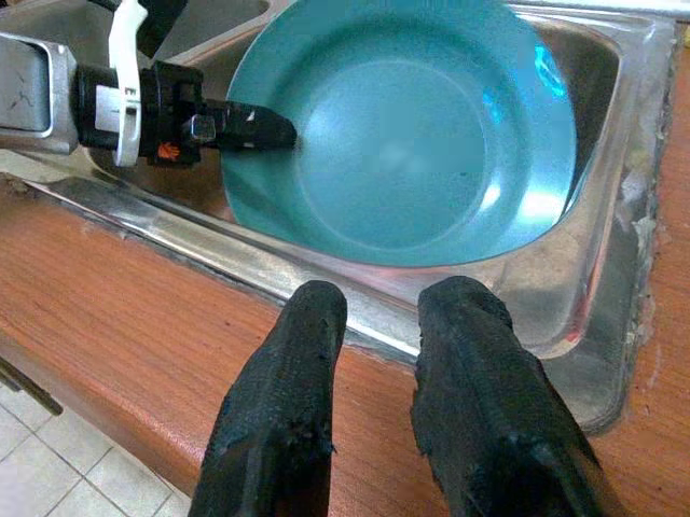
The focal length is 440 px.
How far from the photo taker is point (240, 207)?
286mm

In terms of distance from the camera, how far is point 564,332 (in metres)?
0.154

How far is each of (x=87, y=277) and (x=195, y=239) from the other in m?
0.054

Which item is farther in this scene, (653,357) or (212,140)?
(212,140)

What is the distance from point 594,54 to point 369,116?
21.2 centimetres

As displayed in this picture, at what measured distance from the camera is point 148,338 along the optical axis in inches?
7.06

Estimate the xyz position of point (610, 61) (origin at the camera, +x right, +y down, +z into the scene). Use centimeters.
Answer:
(20.9, -15.1, 33.4)

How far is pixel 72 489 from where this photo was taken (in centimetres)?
83.2

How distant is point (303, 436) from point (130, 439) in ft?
0.418

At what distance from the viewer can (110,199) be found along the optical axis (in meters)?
0.248

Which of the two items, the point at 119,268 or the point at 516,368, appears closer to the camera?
the point at 516,368

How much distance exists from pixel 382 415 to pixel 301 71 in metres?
0.248

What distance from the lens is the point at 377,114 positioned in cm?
30.2

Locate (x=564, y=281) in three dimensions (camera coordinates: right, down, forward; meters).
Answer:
(0.088, 0.010, 0.171)

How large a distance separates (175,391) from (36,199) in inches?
7.07

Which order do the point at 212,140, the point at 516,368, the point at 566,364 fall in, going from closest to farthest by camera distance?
the point at 516,368 < the point at 566,364 < the point at 212,140

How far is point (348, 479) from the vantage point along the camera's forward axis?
0.429ft

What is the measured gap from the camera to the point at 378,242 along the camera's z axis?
0.290 meters

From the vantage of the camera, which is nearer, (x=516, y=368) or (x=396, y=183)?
(x=516, y=368)

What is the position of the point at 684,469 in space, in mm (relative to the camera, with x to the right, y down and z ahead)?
(99, 62, 125)

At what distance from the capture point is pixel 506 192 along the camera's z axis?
27.6 centimetres

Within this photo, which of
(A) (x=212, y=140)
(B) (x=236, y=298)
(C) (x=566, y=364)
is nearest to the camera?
(C) (x=566, y=364)

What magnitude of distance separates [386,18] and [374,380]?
0.801 ft
